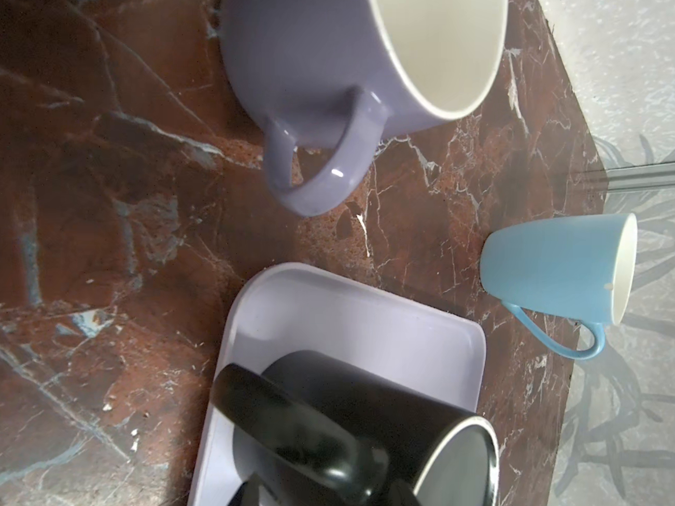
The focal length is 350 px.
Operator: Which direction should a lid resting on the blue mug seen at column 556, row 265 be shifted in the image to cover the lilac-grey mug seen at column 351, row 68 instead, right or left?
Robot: left
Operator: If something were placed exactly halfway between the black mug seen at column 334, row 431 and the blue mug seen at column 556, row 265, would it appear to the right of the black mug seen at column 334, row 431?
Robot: yes
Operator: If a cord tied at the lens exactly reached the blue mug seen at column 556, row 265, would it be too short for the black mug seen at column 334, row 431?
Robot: no
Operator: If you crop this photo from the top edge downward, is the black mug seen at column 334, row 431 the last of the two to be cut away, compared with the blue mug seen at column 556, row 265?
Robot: yes
